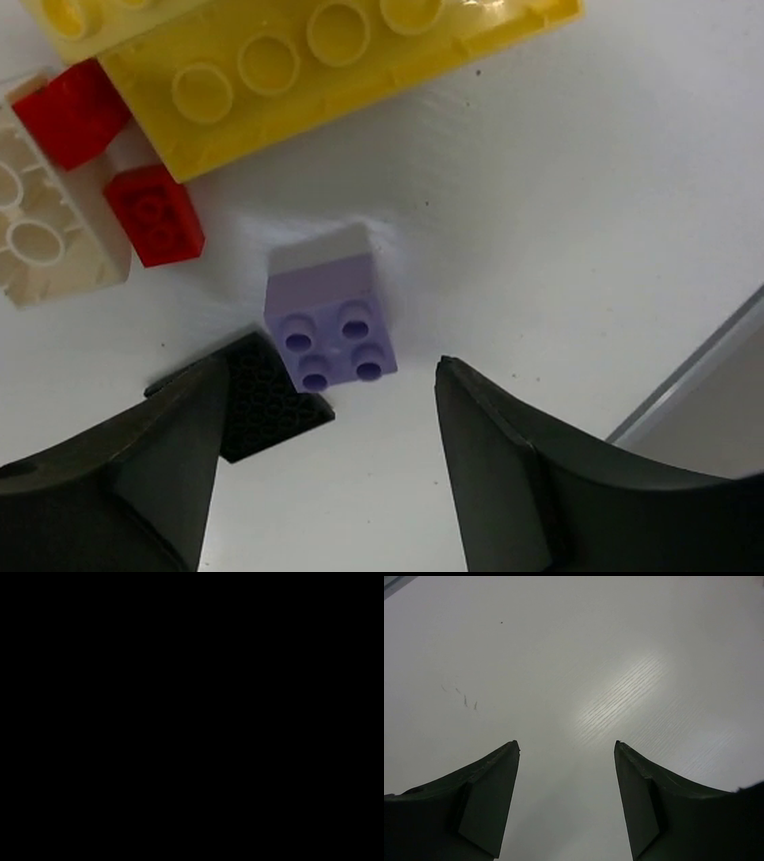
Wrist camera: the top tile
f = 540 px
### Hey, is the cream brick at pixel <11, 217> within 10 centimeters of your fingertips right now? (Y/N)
Y.

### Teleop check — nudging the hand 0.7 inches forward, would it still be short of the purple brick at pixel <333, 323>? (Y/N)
N.

